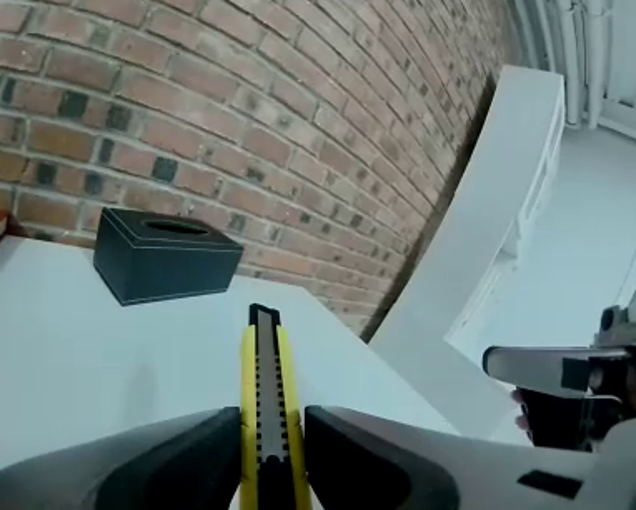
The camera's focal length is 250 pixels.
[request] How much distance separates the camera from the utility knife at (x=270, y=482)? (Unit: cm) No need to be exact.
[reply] I'd say 7 cm.
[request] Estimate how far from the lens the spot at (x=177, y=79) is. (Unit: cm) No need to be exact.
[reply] The spot at (x=177, y=79) sits about 33 cm away.
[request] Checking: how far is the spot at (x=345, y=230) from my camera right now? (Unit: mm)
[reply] The camera is 742 mm from the spot at (x=345, y=230).
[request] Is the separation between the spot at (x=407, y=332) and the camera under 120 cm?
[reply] yes
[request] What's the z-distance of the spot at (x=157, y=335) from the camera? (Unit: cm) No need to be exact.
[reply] 24 cm or so.
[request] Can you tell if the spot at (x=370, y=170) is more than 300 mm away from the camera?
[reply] yes
